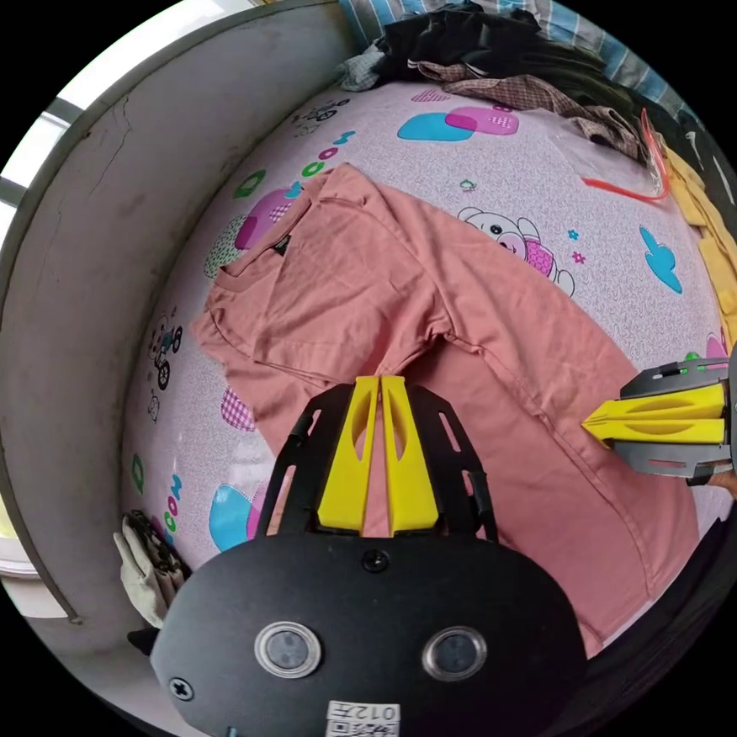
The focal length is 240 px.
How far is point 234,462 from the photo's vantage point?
234 millimetres

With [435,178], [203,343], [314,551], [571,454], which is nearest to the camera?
[314,551]

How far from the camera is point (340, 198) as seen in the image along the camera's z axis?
0.231 metres

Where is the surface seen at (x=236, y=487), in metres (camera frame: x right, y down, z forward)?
(-0.155, 0.137, 0.228)

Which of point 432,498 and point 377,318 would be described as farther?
point 377,318

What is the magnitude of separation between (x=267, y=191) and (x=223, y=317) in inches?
9.40

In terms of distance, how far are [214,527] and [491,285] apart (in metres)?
0.423

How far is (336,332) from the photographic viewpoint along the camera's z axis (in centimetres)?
20.4

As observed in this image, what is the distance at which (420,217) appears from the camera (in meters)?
0.201

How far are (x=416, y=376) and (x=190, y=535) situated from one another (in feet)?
1.363

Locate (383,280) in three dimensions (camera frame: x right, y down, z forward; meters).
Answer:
(0.013, -0.076, 0.197)

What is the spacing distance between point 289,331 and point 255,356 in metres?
0.047

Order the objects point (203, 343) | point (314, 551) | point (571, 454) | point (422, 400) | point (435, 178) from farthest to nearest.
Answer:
point (203, 343)
point (435, 178)
point (571, 454)
point (422, 400)
point (314, 551)

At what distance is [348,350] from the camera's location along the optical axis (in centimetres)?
19.5

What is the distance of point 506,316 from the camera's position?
165 millimetres

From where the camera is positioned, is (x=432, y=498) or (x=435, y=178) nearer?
(x=432, y=498)

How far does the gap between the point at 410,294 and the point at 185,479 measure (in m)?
0.387

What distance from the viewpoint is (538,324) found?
0.508 feet

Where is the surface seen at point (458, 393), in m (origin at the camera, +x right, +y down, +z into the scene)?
(0.070, 0.019, 0.174)

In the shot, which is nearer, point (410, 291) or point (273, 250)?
point (410, 291)

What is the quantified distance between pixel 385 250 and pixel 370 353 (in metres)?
0.101

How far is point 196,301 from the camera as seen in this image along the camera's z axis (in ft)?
1.034

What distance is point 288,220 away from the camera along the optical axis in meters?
0.267
